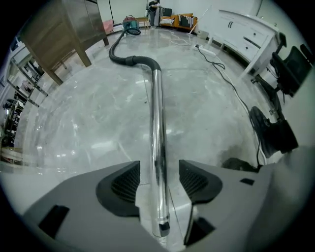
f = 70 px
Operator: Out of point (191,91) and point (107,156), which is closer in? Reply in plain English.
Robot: Looks like point (107,156).
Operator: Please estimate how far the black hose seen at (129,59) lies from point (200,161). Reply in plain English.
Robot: It's about 47.4 centimeters.
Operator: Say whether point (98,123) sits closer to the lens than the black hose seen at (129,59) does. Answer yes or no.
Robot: yes
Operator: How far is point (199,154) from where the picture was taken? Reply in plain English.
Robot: 16.9 centimeters or so.
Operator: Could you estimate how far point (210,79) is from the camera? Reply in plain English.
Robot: Point (210,79) sits about 28.4 centimeters away.
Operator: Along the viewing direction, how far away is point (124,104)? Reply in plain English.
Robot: Roughly 21.6 centimeters from the viewpoint.
